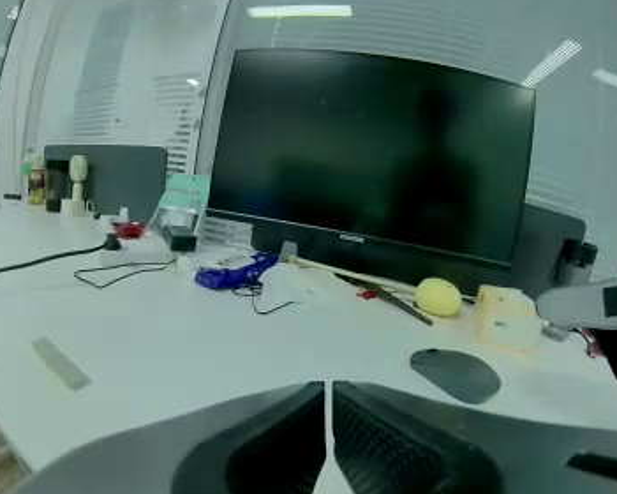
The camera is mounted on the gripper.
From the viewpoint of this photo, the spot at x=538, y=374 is 26.9 centimeters away.
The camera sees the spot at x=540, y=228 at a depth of 46.9 centimeters.
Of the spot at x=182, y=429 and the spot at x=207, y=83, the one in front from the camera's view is the spot at x=182, y=429.
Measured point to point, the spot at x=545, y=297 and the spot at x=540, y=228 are 48.4 centimeters apart.
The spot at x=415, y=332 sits 37.4 centimeters from the camera.
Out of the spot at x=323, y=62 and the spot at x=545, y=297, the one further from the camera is the spot at x=323, y=62.
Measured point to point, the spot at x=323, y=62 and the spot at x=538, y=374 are 62.2 centimeters apart.
